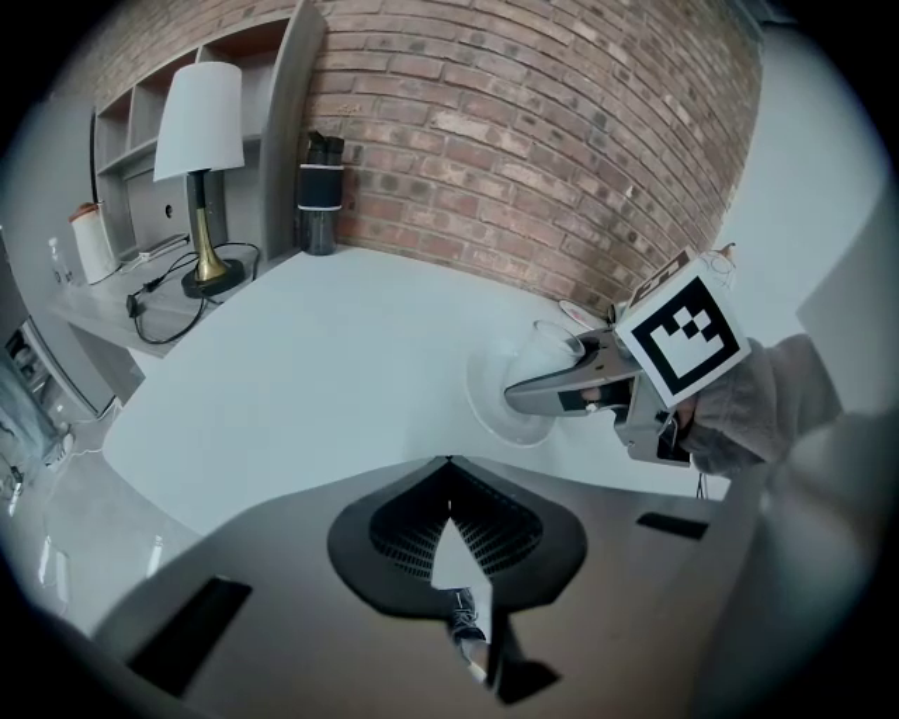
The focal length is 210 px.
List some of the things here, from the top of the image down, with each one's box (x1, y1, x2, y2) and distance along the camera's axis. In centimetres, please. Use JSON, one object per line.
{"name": "white plate", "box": [559, 301, 608, 330], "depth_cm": 56.7}
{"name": "white plate", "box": [465, 347, 556, 448], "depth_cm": 26.3}

